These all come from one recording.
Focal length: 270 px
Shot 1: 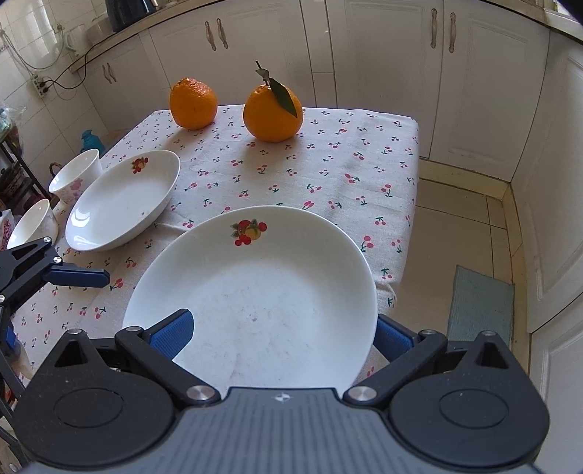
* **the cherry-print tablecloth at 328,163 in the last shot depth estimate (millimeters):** 316
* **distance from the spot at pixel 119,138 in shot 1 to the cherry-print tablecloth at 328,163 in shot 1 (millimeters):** 1793
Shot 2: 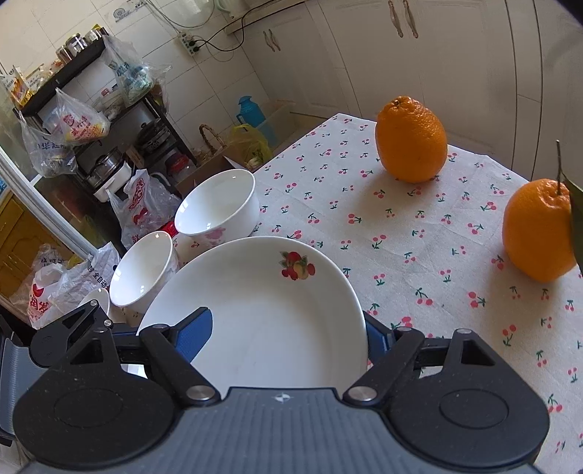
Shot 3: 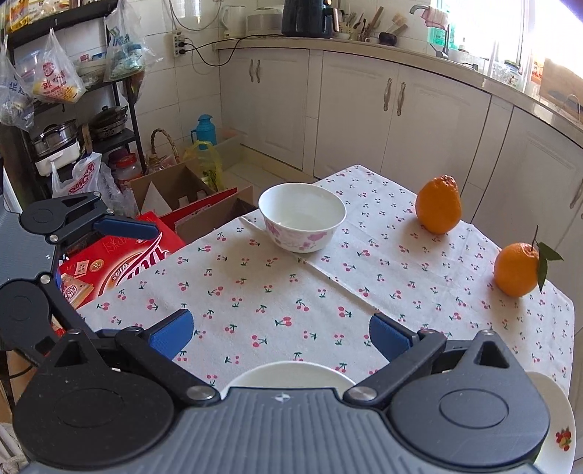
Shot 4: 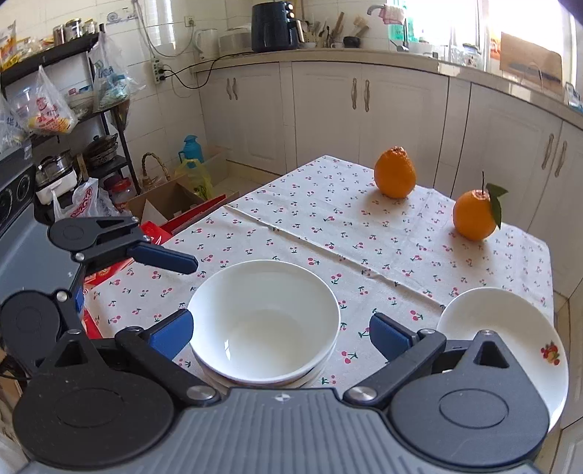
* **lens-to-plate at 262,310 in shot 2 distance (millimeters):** 166
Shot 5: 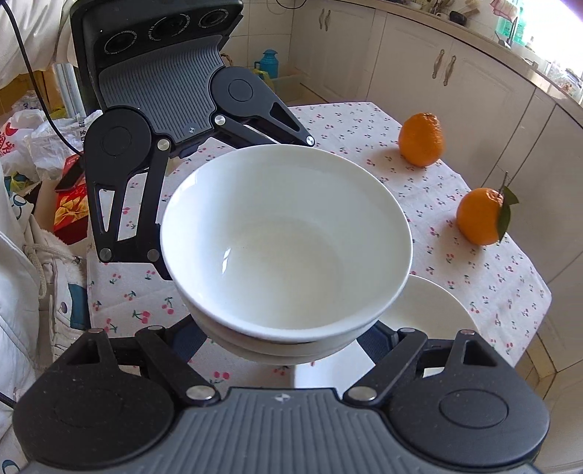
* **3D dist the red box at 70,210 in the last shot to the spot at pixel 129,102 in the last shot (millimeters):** 516
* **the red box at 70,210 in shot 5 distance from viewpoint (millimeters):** 461
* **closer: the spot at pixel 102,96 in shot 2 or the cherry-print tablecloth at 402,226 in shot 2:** cherry-print tablecloth at 402,226 in shot 2
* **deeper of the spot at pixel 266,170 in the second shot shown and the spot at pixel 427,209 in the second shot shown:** spot at pixel 266,170 in the second shot shown
